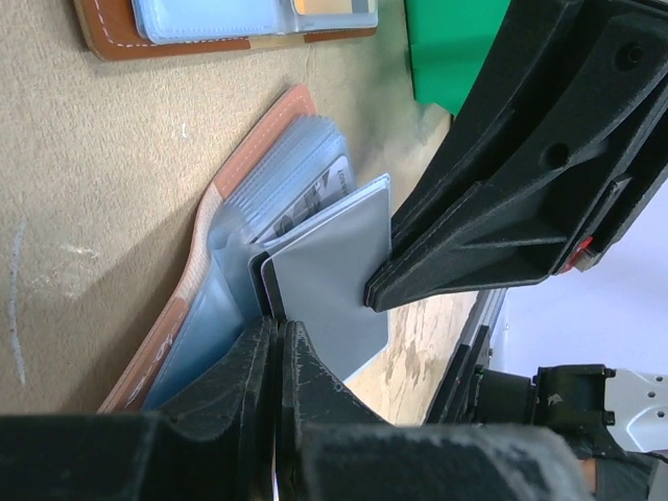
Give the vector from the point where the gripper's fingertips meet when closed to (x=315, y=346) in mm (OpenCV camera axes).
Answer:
(11, 9, 16)

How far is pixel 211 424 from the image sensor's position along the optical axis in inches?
2.53

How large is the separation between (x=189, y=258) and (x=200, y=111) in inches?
1.76

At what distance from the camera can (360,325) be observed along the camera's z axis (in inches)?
7.07

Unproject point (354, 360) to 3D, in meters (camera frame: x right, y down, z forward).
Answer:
(0.008, 0.046, 0.187)

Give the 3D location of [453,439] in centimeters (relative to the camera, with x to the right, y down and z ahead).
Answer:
(0.9, 1.4, 3.3)

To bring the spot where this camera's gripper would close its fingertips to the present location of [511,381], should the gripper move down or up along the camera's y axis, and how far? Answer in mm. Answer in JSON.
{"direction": "down", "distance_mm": 120}

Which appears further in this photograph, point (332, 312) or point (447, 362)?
point (447, 362)

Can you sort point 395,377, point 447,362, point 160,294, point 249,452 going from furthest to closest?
point 447,362
point 395,377
point 160,294
point 249,452

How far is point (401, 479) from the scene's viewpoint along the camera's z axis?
0.03 meters

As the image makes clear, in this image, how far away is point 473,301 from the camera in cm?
56.1

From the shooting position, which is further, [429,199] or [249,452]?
[429,199]

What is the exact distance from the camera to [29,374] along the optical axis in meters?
0.10

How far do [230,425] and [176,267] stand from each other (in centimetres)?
7.8

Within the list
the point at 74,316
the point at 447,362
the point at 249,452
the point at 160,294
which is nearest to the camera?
the point at 249,452

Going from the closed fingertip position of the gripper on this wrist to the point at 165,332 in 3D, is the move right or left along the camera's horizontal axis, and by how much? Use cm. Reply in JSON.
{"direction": "left", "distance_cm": 2.9}

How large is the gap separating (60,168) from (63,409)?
57 millimetres

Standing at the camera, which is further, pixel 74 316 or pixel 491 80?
pixel 491 80

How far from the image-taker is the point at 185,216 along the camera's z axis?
0.13 meters

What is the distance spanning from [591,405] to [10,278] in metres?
0.49

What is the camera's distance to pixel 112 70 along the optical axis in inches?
4.19

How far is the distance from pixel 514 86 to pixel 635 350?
27.80 inches

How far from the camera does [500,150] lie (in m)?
0.17

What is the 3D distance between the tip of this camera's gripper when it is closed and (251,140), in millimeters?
64

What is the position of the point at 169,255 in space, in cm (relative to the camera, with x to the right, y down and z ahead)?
(-4.8, 0.1, 12.8)

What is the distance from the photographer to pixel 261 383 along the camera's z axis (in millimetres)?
92

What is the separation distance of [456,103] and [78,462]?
11.74 inches
